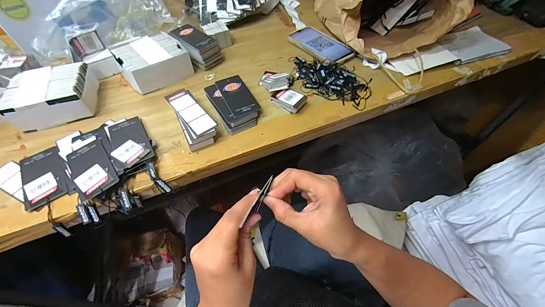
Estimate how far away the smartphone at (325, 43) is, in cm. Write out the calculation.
Edges: (293, 31), (347, 60)
Actual size parallel to the image plane ~ 14.1 cm
Apparent size = sqrt((347 - 293)**2 + (60 - 31)**2) = 61 px
Focal length ~ 230 px
Distance from the camera = focal length * actual size / apparent size = 230 * 14.1 / 61 = 53.2 cm
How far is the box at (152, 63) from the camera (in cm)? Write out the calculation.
Edges: (123, 75), (186, 50)
Actual size parallel to the image plane ~ 13.8 cm
Apparent size = sqrt((186 - 123)**2 + (75 - 50)**2) = 68 px
Distance from the camera = focal length * actual size / apparent size = 230 * 13.8 / 68 = 46.7 cm
